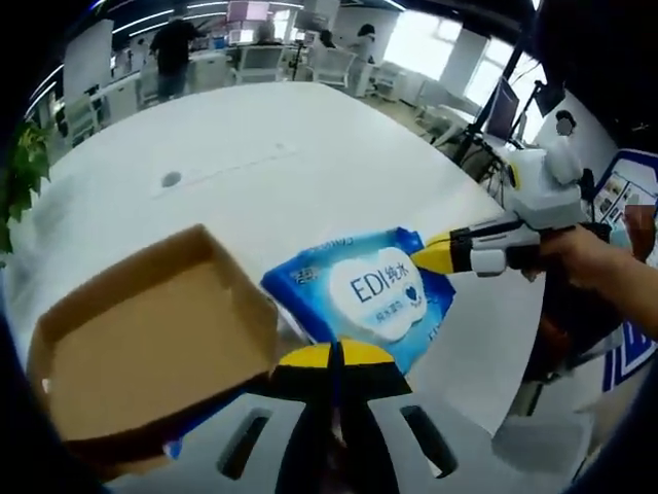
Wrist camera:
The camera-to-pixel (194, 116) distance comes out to forty-two centimetres.
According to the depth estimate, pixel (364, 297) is fifteen centimetres from the camera.
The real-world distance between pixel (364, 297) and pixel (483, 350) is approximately twenty-three centimetres.
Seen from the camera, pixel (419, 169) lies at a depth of forty-seven centimetres.
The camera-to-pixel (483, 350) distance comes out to twenty-three centimetres.
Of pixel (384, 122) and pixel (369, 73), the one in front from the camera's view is pixel (384, 122).
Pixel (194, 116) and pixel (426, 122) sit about two hundred thirty-three centimetres from each other.
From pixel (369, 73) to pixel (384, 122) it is three hundred sixty-four centimetres.
